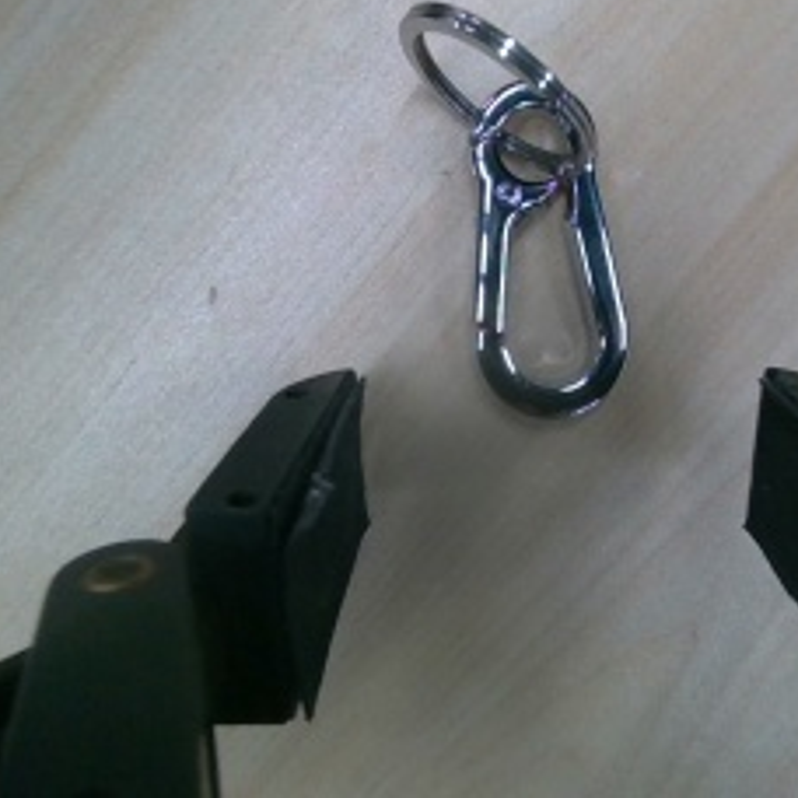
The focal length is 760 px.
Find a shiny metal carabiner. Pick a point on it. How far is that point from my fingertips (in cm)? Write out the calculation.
Where the fingertips would meet: pixel (551, 428), depth: about 11.4 cm
Shiny metal carabiner: pixel (516, 194), depth: about 11.4 cm
Ahead = object depth - fingertip depth = 11.4 - 11.4 = 0.0 cm
Right of the fingertips: about -0.5 cm
Down from the fingertips: about -3.5 cm
Straight-line distance = sqrt(ahead^2 + right^2 + down^2) = sqrt(0.0^2 + (-0.5)^2 + (-3.5)^2) = 3.5 cm
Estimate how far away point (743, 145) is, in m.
0.12
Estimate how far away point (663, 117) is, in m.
0.12
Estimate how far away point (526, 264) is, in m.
0.12
